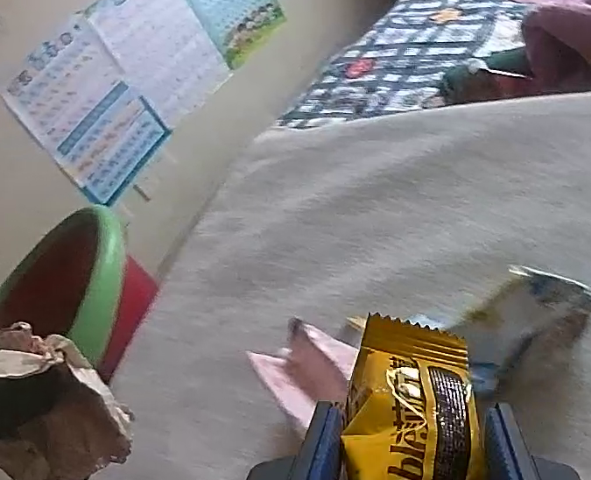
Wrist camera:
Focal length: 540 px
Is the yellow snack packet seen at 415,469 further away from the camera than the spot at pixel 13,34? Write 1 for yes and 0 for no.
0

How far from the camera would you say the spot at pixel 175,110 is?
about 1.97 m

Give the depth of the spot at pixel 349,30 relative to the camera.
about 2.61 m

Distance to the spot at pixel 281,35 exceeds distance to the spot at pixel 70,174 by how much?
about 0.60 m

